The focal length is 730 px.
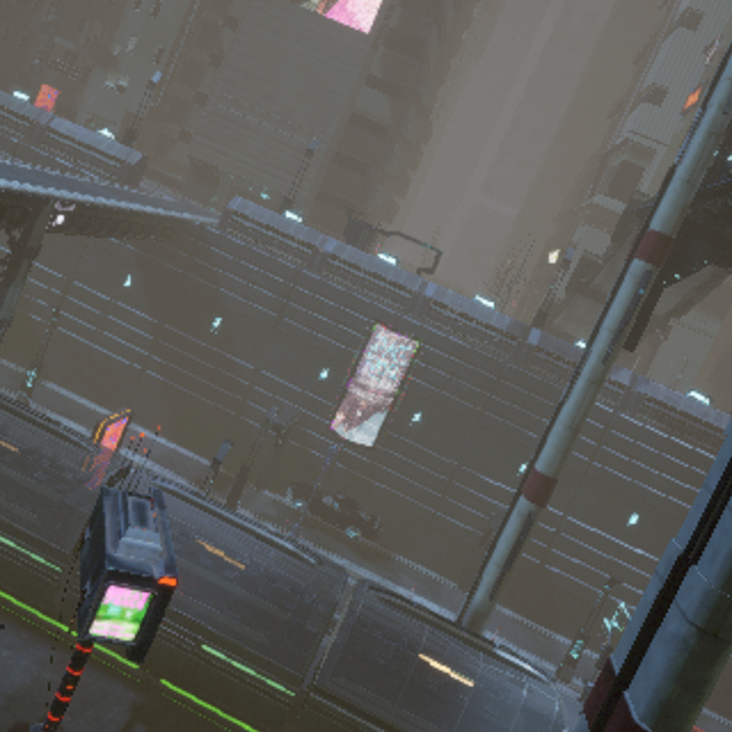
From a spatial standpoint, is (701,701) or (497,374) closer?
(701,701)

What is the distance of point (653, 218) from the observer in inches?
983

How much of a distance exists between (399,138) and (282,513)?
3078 cm

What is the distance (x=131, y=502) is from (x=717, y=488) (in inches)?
384

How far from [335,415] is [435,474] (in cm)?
622

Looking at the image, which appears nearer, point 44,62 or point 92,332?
point 92,332

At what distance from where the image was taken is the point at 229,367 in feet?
133

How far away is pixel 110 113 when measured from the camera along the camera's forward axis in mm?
52069

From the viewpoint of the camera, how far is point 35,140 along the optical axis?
40.5 meters

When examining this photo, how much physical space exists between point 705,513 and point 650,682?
109 inches

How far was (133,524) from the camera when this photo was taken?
1213 cm

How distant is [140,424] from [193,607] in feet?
66.2

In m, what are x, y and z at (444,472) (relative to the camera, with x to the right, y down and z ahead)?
(4.11, 5.46, 39.83)

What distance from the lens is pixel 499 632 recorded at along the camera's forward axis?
37550 mm

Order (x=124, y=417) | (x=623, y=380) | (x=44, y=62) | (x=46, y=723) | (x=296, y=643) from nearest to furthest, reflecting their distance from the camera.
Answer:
1. (x=46, y=723)
2. (x=296, y=643)
3. (x=124, y=417)
4. (x=623, y=380)
5. (x=44, y=62)

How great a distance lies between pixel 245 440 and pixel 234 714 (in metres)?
17.9

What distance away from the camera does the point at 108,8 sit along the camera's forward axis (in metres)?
54.0

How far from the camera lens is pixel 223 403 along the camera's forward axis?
4082 cm

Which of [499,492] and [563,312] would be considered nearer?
[499,492]

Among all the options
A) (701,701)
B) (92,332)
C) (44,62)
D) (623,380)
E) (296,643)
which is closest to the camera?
(701,701)

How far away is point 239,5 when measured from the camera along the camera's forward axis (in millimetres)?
51319

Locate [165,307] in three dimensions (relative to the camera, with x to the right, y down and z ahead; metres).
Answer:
(-11.32, -3.41, 40.70)

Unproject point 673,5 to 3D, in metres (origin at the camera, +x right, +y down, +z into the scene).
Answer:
(26.29, -31.00, 60.64)
